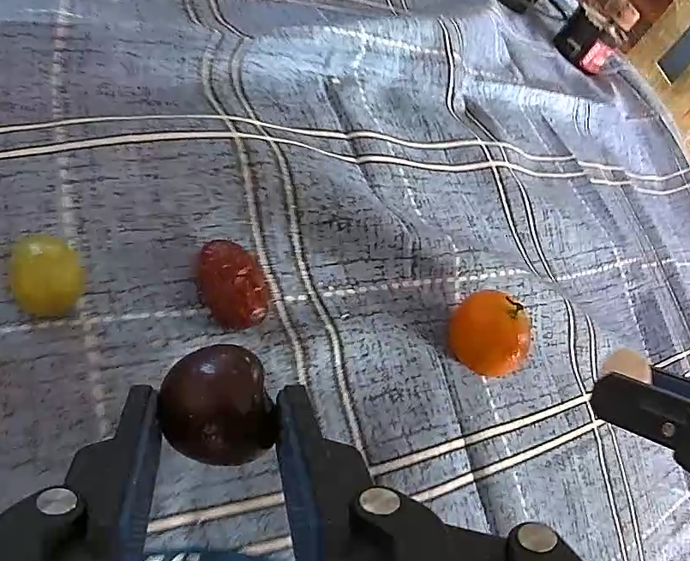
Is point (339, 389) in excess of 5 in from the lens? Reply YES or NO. YES
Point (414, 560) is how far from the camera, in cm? 6.9 cm
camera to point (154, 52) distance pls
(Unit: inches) 8.2 in
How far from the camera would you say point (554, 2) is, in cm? 49.2 cm
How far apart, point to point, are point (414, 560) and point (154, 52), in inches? 8.6 in
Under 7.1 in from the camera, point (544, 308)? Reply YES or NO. NO
